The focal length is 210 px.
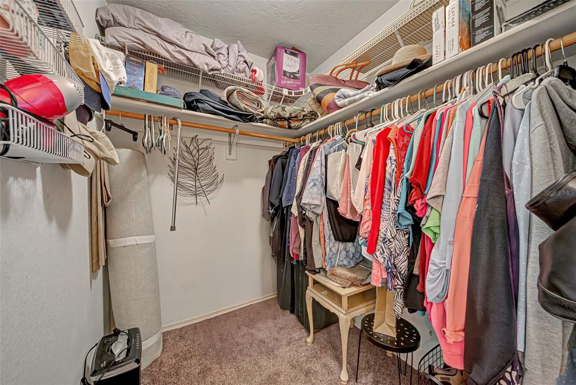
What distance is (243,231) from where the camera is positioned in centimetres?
208

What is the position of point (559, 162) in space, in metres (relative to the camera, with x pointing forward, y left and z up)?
(0.54, -0.70, 0.08)

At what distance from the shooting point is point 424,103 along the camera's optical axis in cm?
119

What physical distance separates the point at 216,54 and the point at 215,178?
1011mm

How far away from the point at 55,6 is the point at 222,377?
186 cm

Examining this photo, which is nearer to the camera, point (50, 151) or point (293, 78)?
point (50, 151)

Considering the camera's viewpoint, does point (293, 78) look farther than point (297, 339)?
Yes

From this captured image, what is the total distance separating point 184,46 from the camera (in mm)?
1526

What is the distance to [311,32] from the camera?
72.2 inches

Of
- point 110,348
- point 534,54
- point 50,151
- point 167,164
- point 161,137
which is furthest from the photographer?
point 167,164

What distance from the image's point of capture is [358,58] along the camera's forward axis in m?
1.56

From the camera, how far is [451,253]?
71cm

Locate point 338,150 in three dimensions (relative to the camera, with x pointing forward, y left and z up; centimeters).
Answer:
(136, -33, 27)

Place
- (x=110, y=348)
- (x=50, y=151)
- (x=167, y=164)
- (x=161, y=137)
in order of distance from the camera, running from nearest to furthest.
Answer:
(x=50, y=151)
(x=110, y=348)
(x=161, y=137)
(x=167, y=164)

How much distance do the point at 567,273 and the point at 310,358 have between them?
1497 millimetres

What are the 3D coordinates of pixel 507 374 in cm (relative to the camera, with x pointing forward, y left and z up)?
(59, -62, -51)

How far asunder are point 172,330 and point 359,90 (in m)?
2.32

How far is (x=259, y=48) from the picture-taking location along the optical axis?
202cm

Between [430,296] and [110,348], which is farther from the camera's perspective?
[110,348]

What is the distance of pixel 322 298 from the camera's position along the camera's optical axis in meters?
1.46

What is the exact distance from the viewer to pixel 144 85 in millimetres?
1402

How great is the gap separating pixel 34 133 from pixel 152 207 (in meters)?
1.47

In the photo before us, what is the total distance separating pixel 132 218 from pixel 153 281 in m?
0.45
